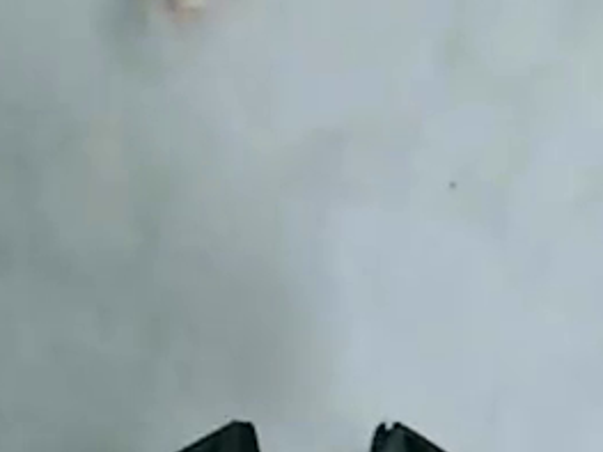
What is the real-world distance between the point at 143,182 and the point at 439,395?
6.4cm

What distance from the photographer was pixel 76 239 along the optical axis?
16.6cm

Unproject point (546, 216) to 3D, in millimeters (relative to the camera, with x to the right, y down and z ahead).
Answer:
(43, -2, 181)

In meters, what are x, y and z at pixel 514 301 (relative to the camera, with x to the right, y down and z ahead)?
(0.038, 0.013, 0.182)

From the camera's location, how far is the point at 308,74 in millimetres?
168

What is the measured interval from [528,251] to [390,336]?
29 millimetres

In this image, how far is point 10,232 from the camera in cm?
16.5

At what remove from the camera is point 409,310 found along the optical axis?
17.9cm

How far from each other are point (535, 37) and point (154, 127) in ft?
0.210

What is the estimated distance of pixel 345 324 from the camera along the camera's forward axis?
0.177 meters

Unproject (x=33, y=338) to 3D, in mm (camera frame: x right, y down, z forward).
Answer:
(-43, 18, 167)

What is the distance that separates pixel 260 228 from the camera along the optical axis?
0.171 meters

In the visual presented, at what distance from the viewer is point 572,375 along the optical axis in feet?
0.611

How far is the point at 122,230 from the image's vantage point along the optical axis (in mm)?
167

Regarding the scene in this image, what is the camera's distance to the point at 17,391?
16.8 centimetres

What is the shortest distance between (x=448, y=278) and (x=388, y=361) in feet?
0.058

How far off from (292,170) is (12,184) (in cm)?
4.4

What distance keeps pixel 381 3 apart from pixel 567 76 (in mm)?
35
